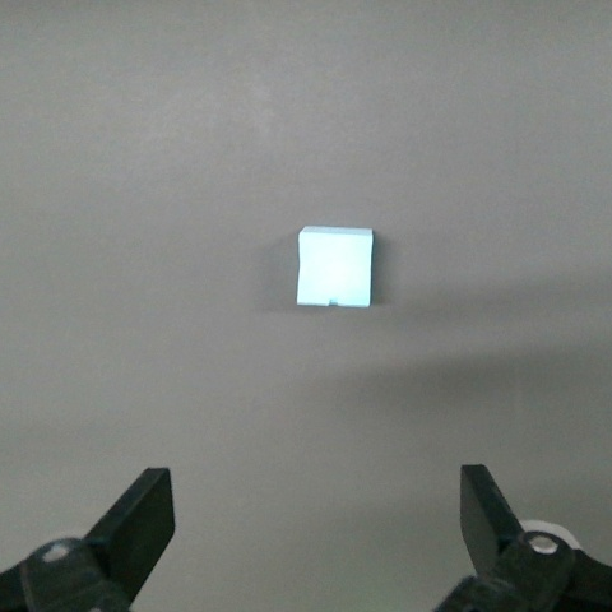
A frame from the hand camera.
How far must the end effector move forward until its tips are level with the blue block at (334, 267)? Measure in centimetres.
24.0 centimetres
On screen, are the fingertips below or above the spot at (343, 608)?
above
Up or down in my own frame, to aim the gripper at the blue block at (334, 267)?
up
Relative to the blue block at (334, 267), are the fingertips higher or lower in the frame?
lower
